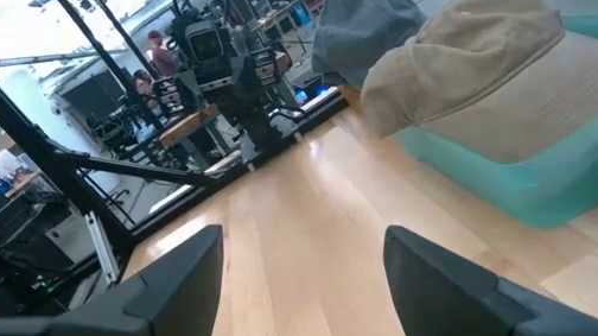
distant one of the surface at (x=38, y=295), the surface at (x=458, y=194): the surface at (x=38, y=295)
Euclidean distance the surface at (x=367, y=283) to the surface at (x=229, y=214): 12 in
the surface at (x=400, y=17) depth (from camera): 21 in
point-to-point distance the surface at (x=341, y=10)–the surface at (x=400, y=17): 3 in
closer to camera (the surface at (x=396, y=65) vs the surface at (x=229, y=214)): the surface at (x=396, y=65)
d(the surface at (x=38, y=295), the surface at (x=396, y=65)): 35 in
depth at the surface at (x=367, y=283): 12 in
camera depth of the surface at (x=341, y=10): 21 in
